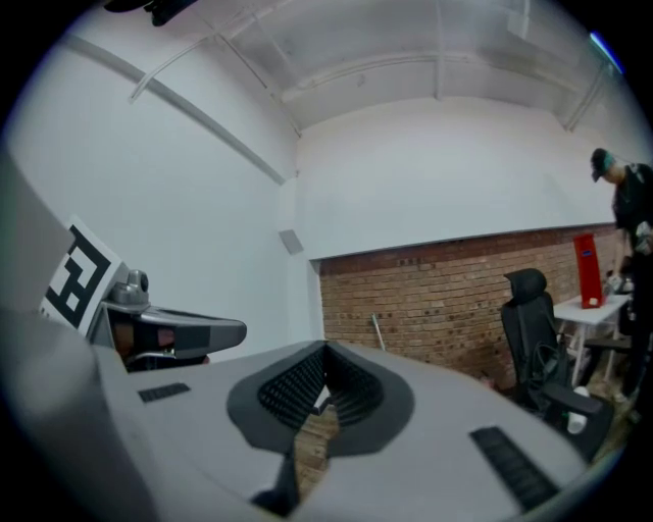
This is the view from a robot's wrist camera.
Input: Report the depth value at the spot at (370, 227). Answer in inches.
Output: approx. 44.5 in
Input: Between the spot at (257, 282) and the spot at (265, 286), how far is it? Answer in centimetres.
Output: approx. 7.8 cm
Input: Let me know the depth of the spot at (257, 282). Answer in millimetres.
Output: approx. 945 mm
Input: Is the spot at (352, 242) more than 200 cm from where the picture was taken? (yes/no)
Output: no
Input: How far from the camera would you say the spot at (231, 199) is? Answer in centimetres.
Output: approx. 80.1 cm
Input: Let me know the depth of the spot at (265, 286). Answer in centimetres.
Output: approx. 100.8 cm
